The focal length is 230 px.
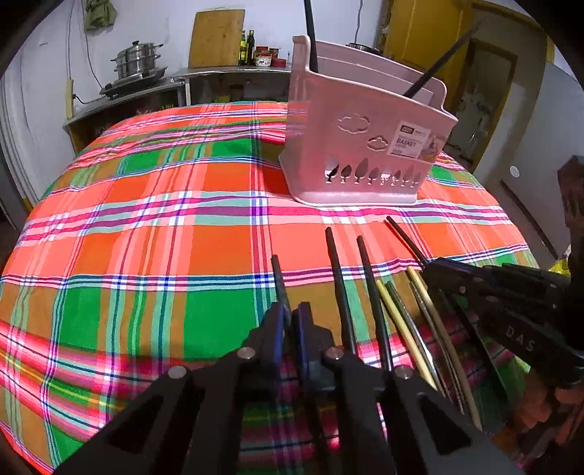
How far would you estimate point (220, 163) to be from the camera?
209 mm

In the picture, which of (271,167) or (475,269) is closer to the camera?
(475,269)

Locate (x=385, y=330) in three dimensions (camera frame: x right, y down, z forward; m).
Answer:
(0.059, 0.048, 0.122)

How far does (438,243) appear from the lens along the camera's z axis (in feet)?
0.59

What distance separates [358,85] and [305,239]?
11.7 cm

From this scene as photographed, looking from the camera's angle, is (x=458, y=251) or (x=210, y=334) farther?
(x=458, y=251)

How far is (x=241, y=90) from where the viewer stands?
3.757 feet

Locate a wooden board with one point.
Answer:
(217, 38)

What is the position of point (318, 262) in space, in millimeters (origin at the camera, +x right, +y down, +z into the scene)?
(20, 8, 152)

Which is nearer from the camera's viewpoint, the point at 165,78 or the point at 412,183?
the point at 412,183

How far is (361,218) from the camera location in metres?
0.19

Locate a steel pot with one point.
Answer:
[137, 59]

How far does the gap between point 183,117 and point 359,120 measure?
1.190ft

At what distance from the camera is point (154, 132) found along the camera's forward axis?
0.27 meters

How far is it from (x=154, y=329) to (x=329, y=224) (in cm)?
14.6

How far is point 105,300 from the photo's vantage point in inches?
4.35

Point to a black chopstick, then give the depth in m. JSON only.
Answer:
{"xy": [279, 281], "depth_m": 0.140}

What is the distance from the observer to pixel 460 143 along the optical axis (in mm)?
2485

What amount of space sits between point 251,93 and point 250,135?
1.28 metres

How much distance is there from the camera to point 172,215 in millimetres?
161
